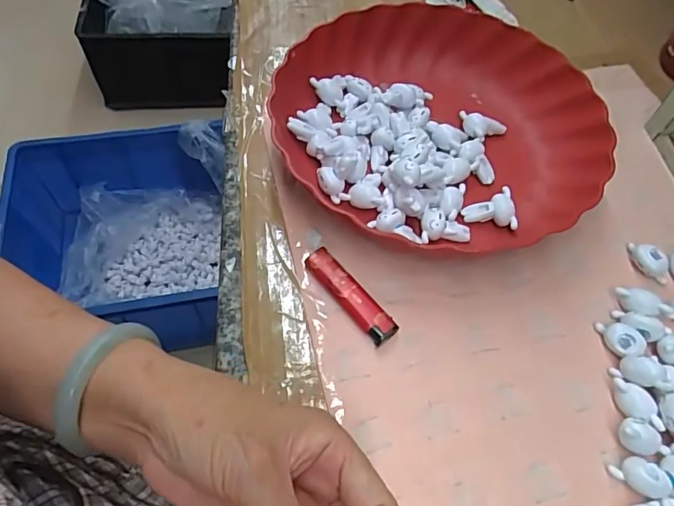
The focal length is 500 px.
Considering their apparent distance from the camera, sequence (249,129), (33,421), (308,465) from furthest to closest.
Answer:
1. (249,129)
2. (33,421)
3. (308,465)

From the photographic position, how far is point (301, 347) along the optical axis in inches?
12.31

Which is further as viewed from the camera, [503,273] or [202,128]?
[202,128]

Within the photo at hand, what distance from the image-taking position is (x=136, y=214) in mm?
1178

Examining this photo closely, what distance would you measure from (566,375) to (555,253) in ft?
0.301

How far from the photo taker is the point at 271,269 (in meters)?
0.339

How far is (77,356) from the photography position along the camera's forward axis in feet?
0.783

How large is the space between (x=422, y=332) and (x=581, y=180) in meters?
0.165

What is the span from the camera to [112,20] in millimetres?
1301

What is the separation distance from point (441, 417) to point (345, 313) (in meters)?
0.085

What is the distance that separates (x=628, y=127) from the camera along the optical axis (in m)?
0.458

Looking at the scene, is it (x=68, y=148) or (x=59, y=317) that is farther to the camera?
(x=68, y=148)

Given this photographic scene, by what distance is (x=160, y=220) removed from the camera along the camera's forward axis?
1.212 meters

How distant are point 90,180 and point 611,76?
104.5 cm

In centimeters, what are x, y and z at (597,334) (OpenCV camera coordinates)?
(17.2, 5.4, 33.4)

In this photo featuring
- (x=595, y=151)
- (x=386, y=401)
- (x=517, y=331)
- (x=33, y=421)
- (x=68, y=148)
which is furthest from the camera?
(x=68, y=148)

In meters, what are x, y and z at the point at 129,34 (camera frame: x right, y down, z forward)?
(-0.546, -0.573, 1.289)

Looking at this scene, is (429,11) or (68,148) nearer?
(429,11)

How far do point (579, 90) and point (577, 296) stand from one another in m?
0.168

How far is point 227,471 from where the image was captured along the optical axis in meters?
0.197

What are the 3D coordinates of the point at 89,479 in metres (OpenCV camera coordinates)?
(-0.161, 0.148, 0.323)

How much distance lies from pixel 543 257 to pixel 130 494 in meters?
0.328

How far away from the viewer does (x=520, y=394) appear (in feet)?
1.019
